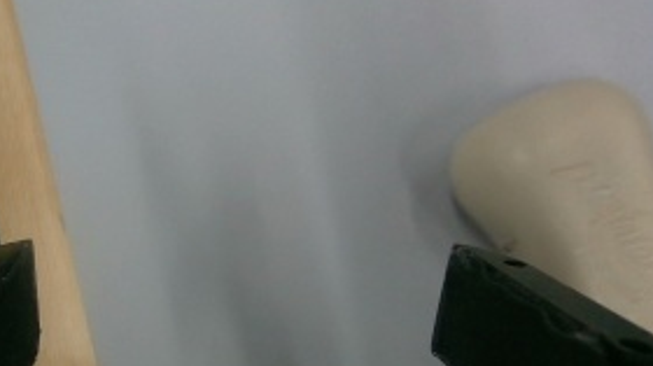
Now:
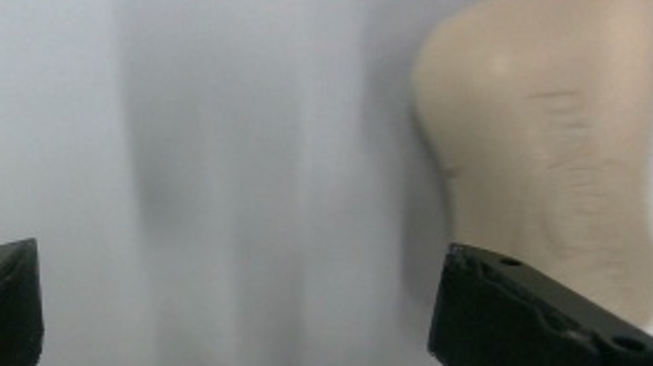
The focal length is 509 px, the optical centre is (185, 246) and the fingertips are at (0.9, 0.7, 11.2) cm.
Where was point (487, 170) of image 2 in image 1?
[542, 239]
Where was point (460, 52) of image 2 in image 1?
[483, 151]
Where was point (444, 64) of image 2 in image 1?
[472, 161]
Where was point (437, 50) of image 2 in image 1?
[464, 153]
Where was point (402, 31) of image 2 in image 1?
[434, 149]
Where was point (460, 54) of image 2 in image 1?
[484, 152]
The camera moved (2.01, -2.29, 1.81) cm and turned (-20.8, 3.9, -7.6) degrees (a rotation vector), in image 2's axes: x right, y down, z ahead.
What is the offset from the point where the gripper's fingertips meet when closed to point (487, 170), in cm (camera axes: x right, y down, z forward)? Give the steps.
Same point in image 1: (542, 239)
Lens distortion: small
Corrected for the turn = (542, 239) rotated by (20.8, -3.9, 7.6) degrees = (520, 98)
Parallax in y = 98 - 170 = -72 px
Pixels from centre = 98 - 246 = -148 px
Depth = (focal length * move down - pixels from centre * move ahead) / parallax = (509 * (-2.29) - (-148) * 1.81) / (-72) = (-1165.61 - (-267.88)) / (-72) = -897.73 / (-72) = 12.5 cm
Right of the camera = (x - centre x) * depth / focal length = (487 - 185) * 12.5 / 509 = 7.4 cm
Down from the camera = (y - centre y) * depth / focal length = (170 - 246) * 12.5 / 509 = -1.9 cm
Offset = (right, down, depth) - fingertips = (7.4, -1.9, 12.5) - (0.9, 0.7, 11.2) = (6.5, -2.6, 1.3) cm
Would closing now pinch that exact spot? no
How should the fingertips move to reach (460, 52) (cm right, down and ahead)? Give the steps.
Same point in image 1: (483, 151)
Lens distortion: small
Corrected for the turn = (483, 151) rotated by (20.8, -3.9, 7.6) degrees = (496, -10)
Parallax in y = -10 - 52 = -62 px
Pixels from centre = -10 - 246 = -256 px
Depth = (focal length * move down - pixels from centre * move ahead) / parallax = (509 * (-2.29) - (-256) * 1.81) / (-62) = (-1165.61 - (-463.36)) / (-62) = -702.25 / (-62) = 11.3 cm
Right of the camera = (x - centre x) * depth / focal length = (460 - 185) * 11.3 / 509 = 6.1 cm
Down from the camera = (y - centre y) * depth / focal length = (52 - 246) * 11.3 / 509 = -4.3 cm
Offset = (right, down, depth) - fingertips = (6.1, -4.3, 11.3) - (0.9, 0.7, 11.2) = (5.2, -5.0, 0.1) cm
Would closing now pinch that exact spot? no
